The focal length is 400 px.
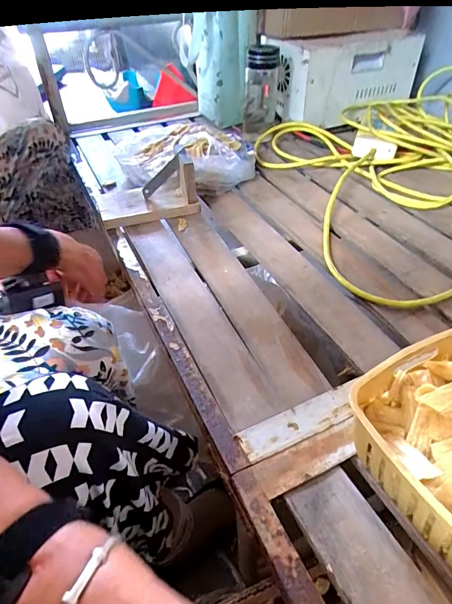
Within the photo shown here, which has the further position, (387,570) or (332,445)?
(332,445)

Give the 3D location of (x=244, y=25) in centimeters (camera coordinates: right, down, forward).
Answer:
(4.0, -60.8, 87.5)

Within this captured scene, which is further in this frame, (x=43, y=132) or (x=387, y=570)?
(x=43, y=132)

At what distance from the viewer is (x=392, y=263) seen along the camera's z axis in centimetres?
55.9

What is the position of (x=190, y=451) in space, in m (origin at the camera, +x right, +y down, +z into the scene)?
(-0.040, 0.168, 0.447)

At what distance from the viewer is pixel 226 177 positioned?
724 mm

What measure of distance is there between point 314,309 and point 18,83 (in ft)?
2.226

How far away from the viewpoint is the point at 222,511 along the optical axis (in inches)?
22.64

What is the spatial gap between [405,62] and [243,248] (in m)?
0.653

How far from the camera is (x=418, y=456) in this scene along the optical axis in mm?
290

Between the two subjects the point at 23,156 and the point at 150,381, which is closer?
the point at 150,381

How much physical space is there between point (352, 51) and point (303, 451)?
0.830 meters

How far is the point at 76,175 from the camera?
82.5 cm

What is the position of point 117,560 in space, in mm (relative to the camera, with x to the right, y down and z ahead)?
(-54, 129, 198)

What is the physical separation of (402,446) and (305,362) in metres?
0.160

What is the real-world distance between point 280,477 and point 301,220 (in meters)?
0.415

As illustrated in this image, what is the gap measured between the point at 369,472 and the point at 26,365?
326 millimetres

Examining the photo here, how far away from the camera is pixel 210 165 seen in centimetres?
69.3

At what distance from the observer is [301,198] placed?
675 millimetres

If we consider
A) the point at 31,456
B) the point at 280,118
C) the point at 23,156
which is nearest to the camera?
the point at 31,456

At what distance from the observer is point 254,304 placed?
1.675 feet

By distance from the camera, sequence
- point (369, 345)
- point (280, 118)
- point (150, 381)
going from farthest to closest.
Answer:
point (280, 118) → point (150, 381) → point (369, 345)

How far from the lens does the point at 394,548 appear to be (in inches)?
11.83
